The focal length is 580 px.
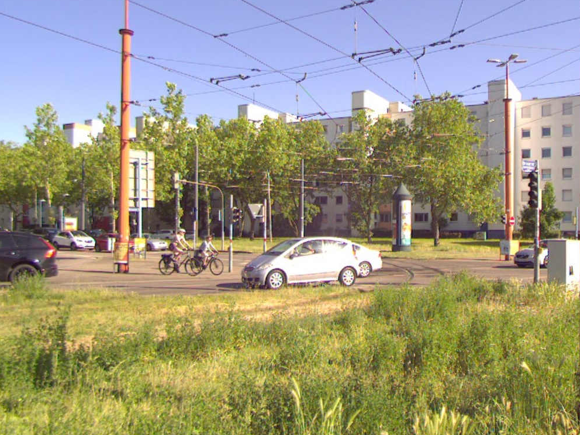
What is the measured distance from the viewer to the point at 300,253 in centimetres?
1817

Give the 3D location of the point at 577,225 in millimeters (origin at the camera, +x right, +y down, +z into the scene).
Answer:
(1826, 52, 3511)

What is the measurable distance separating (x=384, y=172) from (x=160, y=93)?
23.9m

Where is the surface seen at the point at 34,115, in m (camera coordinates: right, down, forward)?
(-26.26, -10.13, 62.16)

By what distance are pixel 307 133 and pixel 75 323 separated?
59.1 metres

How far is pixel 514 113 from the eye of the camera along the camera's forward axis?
254ft

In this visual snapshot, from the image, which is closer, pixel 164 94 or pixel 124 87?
pixel 124 87

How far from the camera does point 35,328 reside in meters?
8.49

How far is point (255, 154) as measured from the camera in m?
60.0

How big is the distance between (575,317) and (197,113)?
212 ft

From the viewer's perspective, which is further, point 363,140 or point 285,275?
point 363,140

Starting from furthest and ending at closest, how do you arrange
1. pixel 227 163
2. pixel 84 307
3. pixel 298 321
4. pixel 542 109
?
pixel 542 109
pixel 227 163
pixel 84 307
pixel 298 321

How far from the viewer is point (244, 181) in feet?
234

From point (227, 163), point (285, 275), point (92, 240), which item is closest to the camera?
point (285, 275)

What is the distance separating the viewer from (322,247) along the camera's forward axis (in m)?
18.9

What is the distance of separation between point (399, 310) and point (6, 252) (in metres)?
13.2

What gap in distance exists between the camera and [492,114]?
75025mm

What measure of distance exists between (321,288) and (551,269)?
543cm

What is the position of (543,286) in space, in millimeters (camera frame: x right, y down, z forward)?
(5123, 1347, 11235)

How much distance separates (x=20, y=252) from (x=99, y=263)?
34.3ft

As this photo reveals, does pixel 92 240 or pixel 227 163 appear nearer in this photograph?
pixel 92 240

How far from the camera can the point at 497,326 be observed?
591cm

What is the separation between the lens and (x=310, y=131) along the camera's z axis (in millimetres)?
65364
